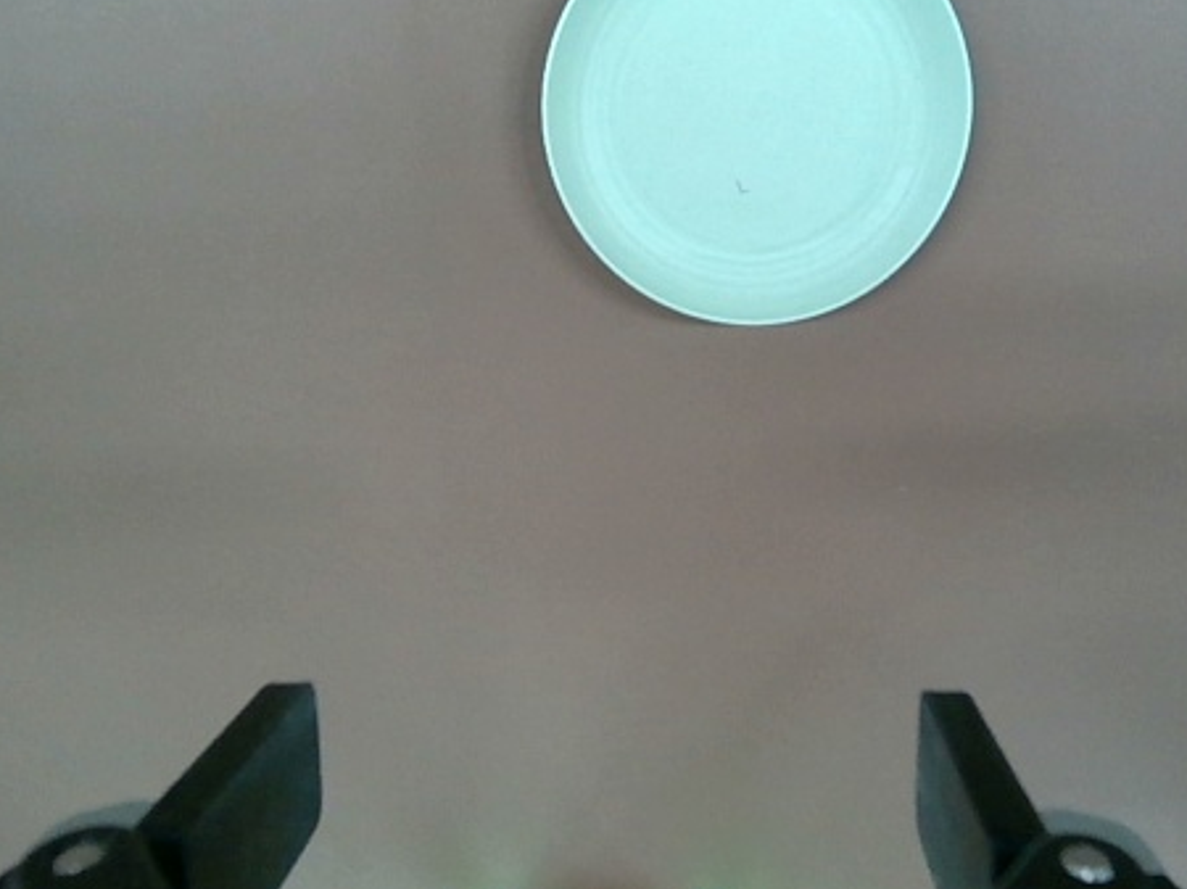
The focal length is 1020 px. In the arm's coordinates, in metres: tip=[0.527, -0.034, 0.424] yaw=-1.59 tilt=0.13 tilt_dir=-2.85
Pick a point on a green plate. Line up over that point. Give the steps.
Green plate: at (760, 98)
Spot straight below the gripper: (637, 275)
Error right in the image ≈ 0.068 m
Error up in the image ≈ 0.092 m
Image right, in the arm's axes = (cos(yaw), sin(yaw)) = (cos(-1.59), sin(-1.59)) = (-0.019, -1.000)
Image up, in the arm's axes = (-sin(yaw), cos(yaw)) = (1.000, -0.019)
Move = error right × image right + error up × image up = 0.068 × (-0.019, -1.000) + 0.092 × (1.000, -0.019) = (0.091, -0.070) m
Goal = tip + move = (0.527, -0.034) + (0.091, -0.070) = (0.618, -0.104) m
Length of the move = √(0.091² + (-0.070)²) = 0.115 m
Lined up already (within 0.02 m)? 0.115 ≥ 0.02, so no
